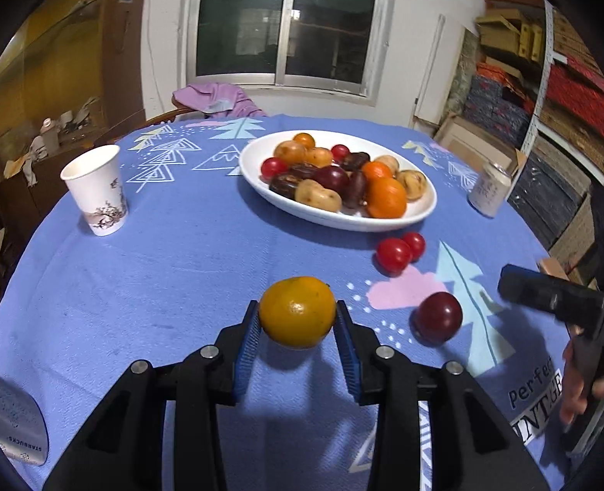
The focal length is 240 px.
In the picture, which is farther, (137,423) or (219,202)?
(219,202)

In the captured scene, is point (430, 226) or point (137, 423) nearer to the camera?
point (137, 423)

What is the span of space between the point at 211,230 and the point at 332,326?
161mm

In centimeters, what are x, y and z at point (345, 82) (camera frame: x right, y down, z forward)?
(28.3, -102.8, 122.1)

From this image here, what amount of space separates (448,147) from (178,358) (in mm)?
1640

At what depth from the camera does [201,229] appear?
22.0 centimetres

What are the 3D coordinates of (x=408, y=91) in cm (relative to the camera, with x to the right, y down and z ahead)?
(68.5, -97.8, 116.6)

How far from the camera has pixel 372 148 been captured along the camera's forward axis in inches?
14.42

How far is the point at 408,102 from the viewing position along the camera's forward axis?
1222 millimetres

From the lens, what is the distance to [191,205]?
24.7 centimetres

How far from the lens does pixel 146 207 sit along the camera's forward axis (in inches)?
9.38

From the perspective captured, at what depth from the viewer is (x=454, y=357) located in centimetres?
15.0

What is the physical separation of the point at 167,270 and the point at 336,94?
1426mm

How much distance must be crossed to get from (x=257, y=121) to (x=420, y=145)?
15.58 inches

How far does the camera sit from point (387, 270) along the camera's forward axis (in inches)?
8.29

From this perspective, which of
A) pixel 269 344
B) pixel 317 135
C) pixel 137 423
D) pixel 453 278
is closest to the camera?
pixel 137 423

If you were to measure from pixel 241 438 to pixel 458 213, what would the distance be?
0.39 meters

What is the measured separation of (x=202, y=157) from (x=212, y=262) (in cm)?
22.7

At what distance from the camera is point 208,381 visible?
0.208 ft

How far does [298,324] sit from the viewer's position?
0.10m

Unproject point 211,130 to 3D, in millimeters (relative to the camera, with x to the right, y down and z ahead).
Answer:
(-185, -236, 420)

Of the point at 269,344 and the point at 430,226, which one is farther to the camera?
the point at 430,226

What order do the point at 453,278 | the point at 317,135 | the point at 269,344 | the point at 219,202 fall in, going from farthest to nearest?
the point at 317,135 > the point at 219,202 > the point at 453,278 > the point at 269,344
